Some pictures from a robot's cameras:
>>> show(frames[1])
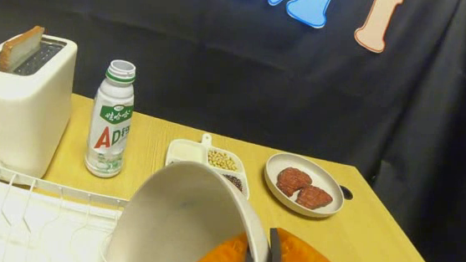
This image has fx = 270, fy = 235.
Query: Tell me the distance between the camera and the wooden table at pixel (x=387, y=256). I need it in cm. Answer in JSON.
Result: {"estimate_cm": 46.0}
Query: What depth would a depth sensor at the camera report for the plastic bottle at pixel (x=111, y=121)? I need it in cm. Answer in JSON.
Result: {"estimate_cm": 31.2}
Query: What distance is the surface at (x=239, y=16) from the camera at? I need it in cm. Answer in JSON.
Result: {"estimate_cm": 62.4}
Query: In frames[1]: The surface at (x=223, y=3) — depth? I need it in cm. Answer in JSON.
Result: {"estimate_cm": 59.6}
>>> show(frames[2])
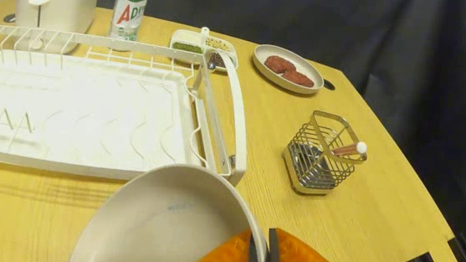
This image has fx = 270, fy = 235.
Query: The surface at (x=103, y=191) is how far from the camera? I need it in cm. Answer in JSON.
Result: {"estimate_cm": 28.8}
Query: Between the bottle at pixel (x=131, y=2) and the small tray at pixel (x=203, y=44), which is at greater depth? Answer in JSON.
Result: {"estimate": "small tray"}
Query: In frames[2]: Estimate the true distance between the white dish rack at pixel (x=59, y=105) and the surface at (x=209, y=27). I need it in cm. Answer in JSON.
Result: {"estimate_cm": 63.0}
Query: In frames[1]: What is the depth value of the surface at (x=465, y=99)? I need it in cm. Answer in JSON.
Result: {"estimate_cm": 75.9}
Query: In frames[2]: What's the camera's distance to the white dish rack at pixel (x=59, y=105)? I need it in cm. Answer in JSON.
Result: {"estimate_cm": 33.6}
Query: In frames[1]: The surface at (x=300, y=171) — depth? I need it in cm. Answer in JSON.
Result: {"estimate_cm": 60.6}
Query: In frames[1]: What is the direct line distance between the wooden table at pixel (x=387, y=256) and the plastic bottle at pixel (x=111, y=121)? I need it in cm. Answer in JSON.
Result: {"estimate_cm": 58.8}
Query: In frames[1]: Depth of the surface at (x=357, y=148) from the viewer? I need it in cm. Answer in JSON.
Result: {"estimate_cm": 99.6}
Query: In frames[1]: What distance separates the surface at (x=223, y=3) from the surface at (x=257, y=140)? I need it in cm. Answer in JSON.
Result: {"estimate_cm": 48.0}
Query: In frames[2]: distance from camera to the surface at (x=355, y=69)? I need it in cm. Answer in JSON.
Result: {"estimate_cm": 109.5}
